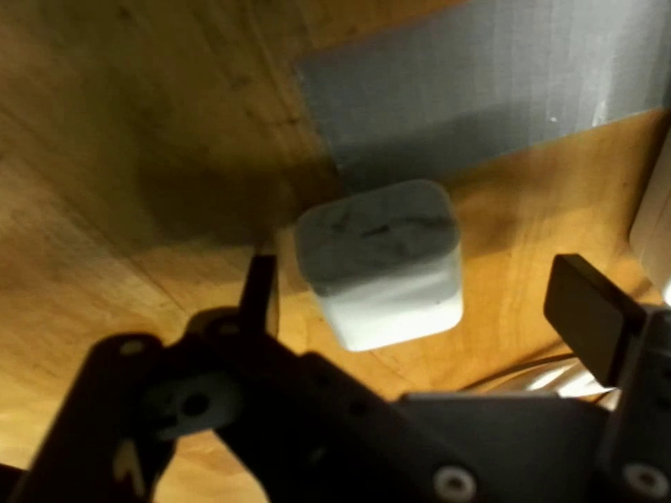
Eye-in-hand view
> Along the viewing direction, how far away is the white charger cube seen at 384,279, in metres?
I'd estimate 0.127 metres.
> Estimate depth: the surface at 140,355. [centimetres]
10.1 centimetres from the camera.
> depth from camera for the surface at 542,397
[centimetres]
The surface at 542,397 sits about 9.5 centimetres away.
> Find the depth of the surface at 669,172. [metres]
Depth: 0.142 metres.
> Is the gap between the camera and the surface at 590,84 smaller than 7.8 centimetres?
No.
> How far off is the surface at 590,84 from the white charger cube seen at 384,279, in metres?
My estimate is 0.067 metres.
